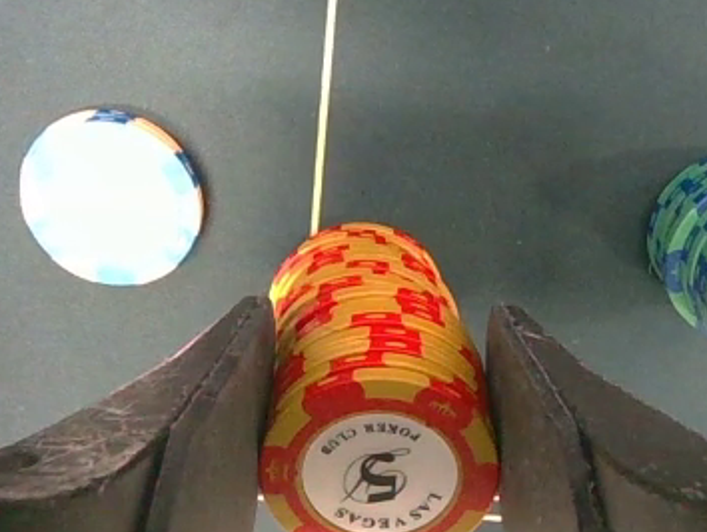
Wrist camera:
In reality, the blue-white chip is 1.6 inches wide.
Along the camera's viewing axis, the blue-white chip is 6.8 inches out.
